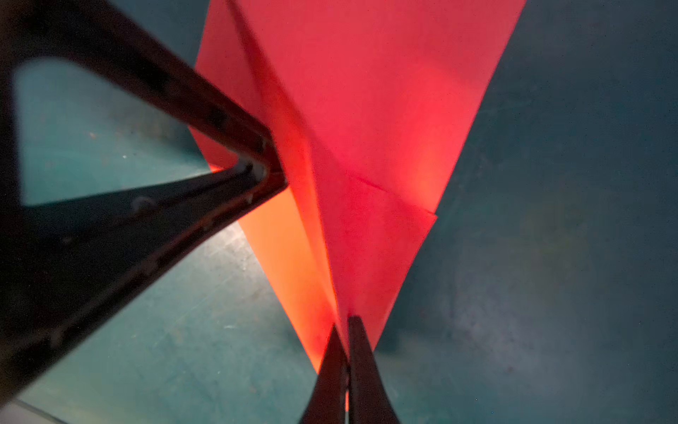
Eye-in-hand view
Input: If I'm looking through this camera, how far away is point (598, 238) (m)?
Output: about 0.086 m
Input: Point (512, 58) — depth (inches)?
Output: about 3.1 in
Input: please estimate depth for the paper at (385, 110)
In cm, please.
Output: about 8.4 cm
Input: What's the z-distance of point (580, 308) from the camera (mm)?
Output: about 91 mm
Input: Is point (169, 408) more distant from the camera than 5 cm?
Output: yes
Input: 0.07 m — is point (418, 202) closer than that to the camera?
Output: no
